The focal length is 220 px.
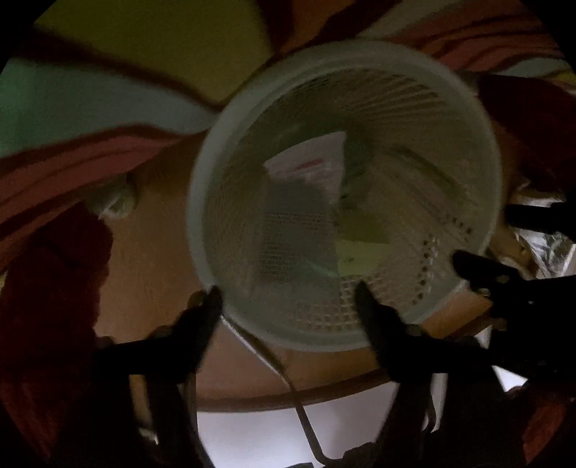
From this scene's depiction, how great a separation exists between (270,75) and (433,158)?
177 mm

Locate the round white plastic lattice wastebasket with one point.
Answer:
[482, 151]

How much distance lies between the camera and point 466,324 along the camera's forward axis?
649 mm

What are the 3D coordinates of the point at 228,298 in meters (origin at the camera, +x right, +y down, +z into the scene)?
(-0.043, 0.046, 0.151)

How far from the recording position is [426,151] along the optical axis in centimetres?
17.8

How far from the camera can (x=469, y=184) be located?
146 millimetres

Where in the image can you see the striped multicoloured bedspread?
(144, 54)

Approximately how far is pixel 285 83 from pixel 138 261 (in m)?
0.48

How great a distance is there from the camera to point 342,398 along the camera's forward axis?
26.15 inches

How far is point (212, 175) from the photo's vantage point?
0.11 meters

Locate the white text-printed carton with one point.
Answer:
[295,230]

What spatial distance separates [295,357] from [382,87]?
66.3 centimetres

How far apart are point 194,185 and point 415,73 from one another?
0.470 feet

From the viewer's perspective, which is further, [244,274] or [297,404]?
[297,404]

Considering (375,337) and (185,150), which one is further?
(185,150)

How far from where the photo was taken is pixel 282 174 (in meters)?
0.22

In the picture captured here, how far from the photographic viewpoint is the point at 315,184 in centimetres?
23.0

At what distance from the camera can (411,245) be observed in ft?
0.73

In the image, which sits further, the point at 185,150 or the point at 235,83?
the point at 185,150

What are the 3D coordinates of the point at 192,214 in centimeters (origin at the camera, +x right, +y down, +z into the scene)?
(-5.4, -1.1, 11.7)
